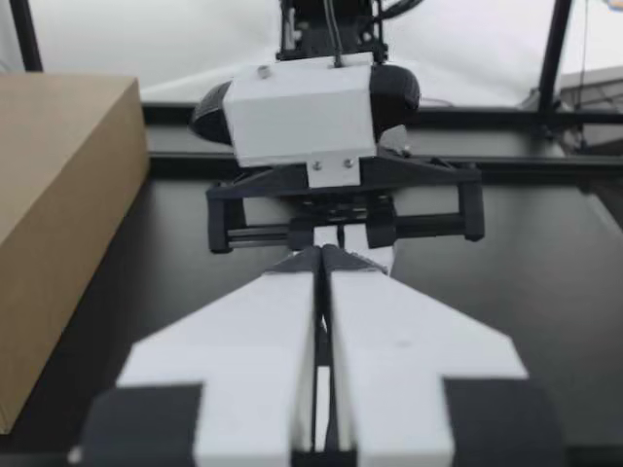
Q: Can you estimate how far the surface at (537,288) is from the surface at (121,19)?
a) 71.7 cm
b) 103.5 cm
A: a)
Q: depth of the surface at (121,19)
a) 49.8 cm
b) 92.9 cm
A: b)
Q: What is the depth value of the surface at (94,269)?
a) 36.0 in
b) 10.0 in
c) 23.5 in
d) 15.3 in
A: c)
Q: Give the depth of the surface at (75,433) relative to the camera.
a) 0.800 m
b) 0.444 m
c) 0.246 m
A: b)
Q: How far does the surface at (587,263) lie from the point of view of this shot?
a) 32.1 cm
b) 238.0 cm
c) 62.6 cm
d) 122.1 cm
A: c)
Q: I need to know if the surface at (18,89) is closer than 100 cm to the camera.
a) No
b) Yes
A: b)
